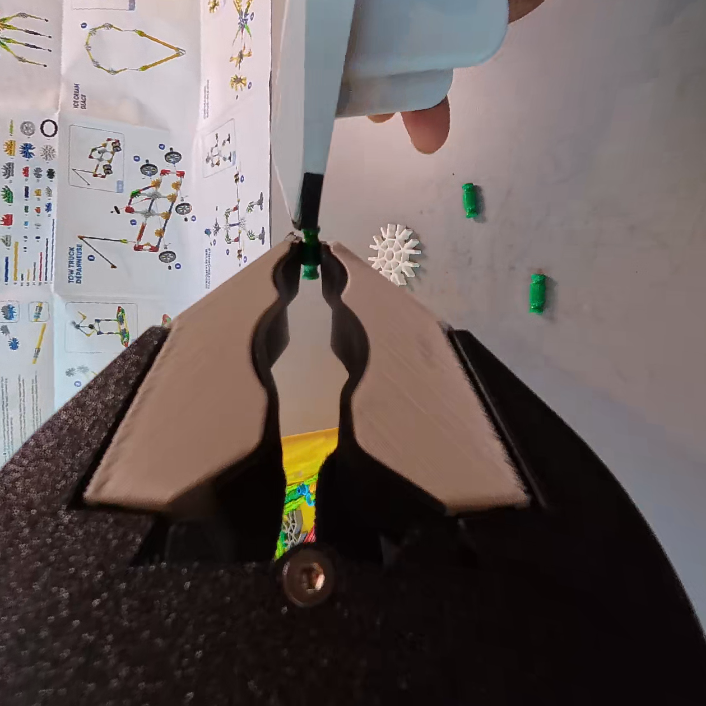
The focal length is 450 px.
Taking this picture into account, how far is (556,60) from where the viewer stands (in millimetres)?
191

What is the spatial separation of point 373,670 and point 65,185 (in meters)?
0.502

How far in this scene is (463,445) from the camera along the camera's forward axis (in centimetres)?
7.7

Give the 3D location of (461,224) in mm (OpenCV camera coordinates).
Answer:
(56, -70, 237)

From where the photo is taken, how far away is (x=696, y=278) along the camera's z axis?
17.0 cm

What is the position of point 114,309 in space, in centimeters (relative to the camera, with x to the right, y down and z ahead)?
(-24.8, -4.9, 44.3)

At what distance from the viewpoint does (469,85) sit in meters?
0.223

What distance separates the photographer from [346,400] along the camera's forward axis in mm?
84

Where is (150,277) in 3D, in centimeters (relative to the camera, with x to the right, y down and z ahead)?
(-22.1, -8.5, 46.4)

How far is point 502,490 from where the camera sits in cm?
7.2

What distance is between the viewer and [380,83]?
0.466 feet

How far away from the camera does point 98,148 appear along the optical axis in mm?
425

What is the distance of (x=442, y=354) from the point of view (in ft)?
0.308

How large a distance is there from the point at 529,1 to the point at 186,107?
1.399 feet

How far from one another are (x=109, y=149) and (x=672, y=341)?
49.8 centimetres

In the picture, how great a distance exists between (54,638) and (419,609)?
0.039 m
